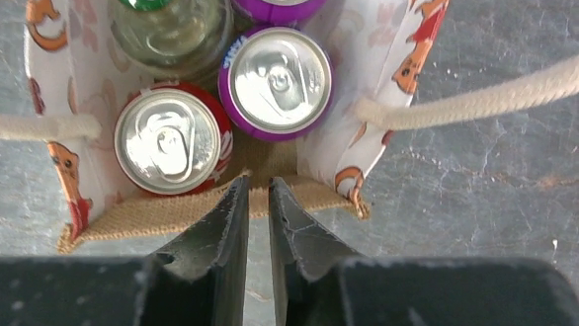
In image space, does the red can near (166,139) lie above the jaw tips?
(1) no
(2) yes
(2)

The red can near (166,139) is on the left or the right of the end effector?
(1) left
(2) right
(1)

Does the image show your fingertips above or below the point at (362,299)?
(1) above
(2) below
(1)

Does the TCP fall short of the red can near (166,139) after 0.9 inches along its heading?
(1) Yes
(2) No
(1)

